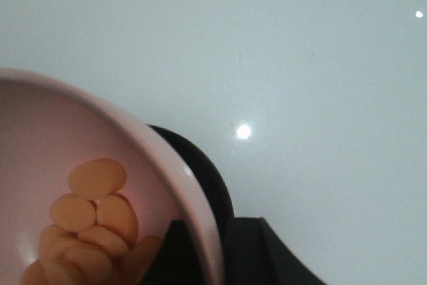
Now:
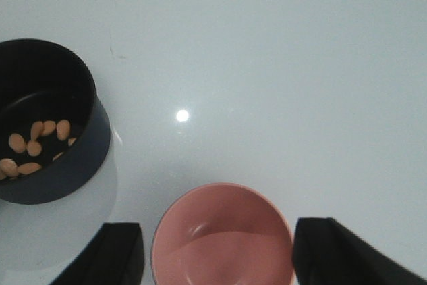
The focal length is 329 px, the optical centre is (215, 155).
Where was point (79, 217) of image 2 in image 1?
out of view
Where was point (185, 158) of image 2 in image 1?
out of view
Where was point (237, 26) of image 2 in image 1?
[408, 102]
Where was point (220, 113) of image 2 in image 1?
[383, 239]
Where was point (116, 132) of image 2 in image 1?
hidden
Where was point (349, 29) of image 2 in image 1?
out of view
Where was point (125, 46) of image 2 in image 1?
[252, 112]
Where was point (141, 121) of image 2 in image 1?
hidden
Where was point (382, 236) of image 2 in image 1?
out of view
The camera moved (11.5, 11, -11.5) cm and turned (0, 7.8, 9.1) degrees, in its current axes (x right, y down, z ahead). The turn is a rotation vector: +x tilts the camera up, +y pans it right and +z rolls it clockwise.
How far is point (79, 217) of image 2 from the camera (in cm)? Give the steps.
Match in image 1: out of view, so can't triangulate
Depth ~ 38.1 cm
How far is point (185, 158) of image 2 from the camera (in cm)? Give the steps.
Match in image 1: out of view, so can't triangulate
Depth ~ 40.9 cm
